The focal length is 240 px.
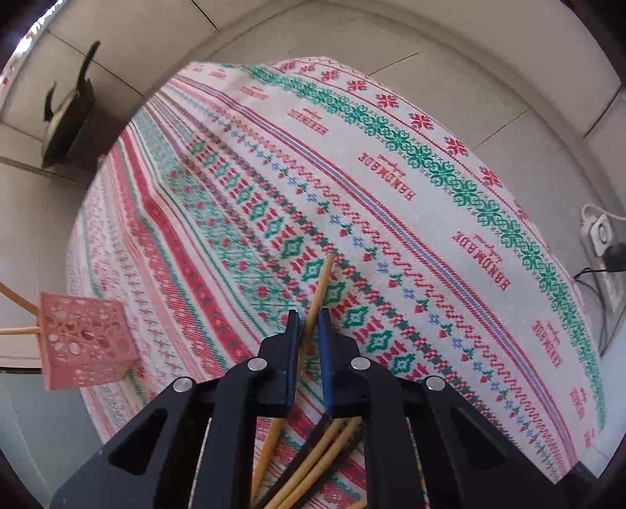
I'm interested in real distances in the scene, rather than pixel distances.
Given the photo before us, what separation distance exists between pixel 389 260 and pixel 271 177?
3.57 inches

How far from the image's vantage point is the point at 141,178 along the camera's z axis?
197mm

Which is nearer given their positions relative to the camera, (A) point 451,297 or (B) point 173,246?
(A) point 451,297

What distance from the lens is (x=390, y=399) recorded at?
2.41 inches

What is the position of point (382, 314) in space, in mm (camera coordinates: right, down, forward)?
(37, 28, 117)

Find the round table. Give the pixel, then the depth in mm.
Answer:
(391, 176), 125 mm

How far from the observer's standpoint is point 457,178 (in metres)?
0.111

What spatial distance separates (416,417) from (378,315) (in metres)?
0.060

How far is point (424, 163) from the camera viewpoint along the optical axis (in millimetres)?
120

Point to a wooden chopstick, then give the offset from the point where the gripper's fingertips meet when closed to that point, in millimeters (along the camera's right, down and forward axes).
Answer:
(322, 282), offset (6, -24, -2)

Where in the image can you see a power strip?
(603, 234)

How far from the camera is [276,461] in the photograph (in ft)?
0.389

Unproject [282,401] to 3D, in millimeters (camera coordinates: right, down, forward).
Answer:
(-8, 45, 66)

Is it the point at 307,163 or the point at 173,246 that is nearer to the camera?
the point at 307,163

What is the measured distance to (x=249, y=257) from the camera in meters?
0.146

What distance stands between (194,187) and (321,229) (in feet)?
0.366

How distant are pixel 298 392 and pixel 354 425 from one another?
0.123ft

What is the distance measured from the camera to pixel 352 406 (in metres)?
0.067

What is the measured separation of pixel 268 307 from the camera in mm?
138

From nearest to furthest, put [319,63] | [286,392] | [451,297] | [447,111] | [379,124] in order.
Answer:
[286,392]
[451,297]
[379,124]
[319,63]
[447,111]
